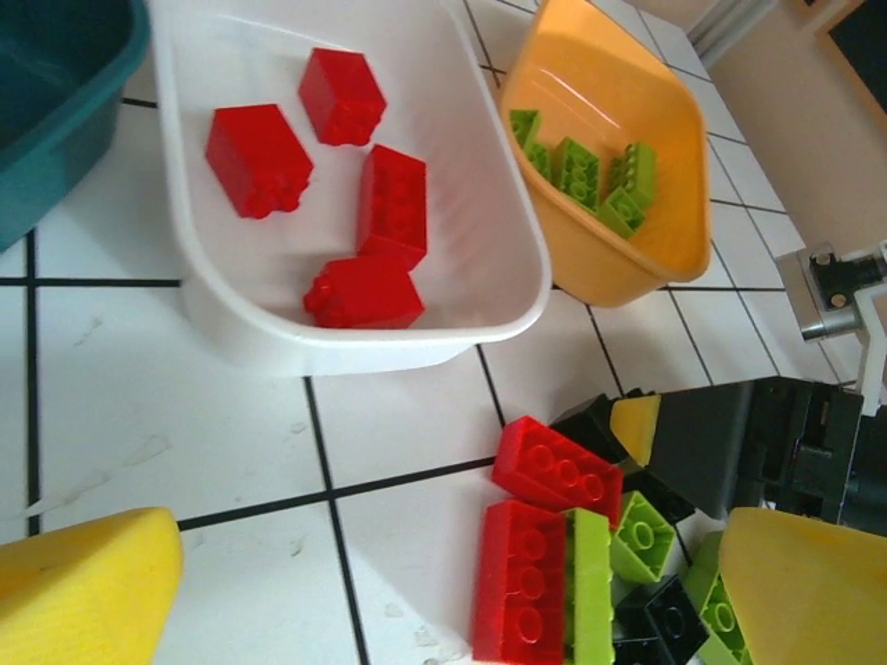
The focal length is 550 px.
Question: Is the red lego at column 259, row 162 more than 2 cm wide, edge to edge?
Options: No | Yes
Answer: Yes

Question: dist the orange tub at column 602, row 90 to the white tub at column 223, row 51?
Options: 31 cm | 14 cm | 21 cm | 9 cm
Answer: 31 cm

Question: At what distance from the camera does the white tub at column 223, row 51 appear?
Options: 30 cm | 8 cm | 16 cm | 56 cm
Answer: 30 cm

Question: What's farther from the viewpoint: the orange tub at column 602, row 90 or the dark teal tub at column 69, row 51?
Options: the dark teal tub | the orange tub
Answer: the orange tub

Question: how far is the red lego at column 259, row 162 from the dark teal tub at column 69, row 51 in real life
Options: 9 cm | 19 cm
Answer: 9 cm

